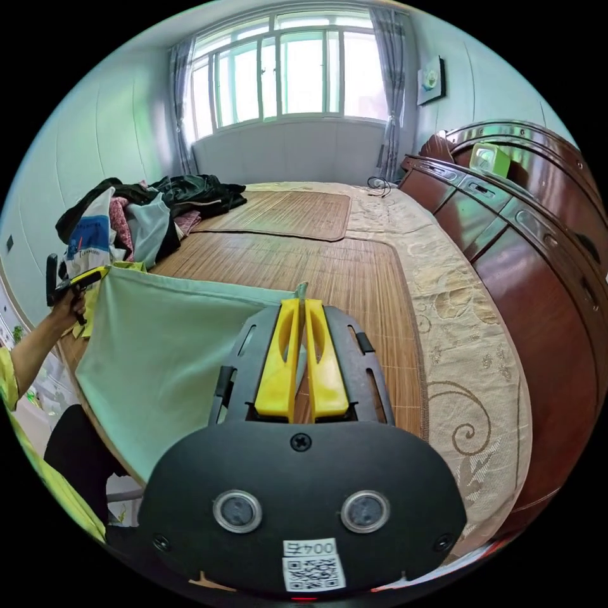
Measured from the camera, the closer of the spot at pixel [413, 377] and the bed @ [354, 278] is the spot at pixel [413, 377].
In camera coordinates, the spot at pixel [411, 167] has a depth of 89.7 cm.
The spot at pixel [401, 280] and the spot at pixel [398, 341] differ in depth, and the closer of them is the spot at pixel [398, 341].
Between the spot at pixel [195, 209] and the spot at pixel [398, 304], the object deeper in the scene is the spot at pixel [195, 209].
In this image, the depth of the spot at pixel [353, 163] is roughly 149.4 cm.
A straight line from the bed @ [354, 278] to the spot at pixel [398, 304] would be 13.3 cm long.
The segment joining the spot at pixel [413, 377] and the spot at pixel [195, 209] has a length of 111.4 cm.
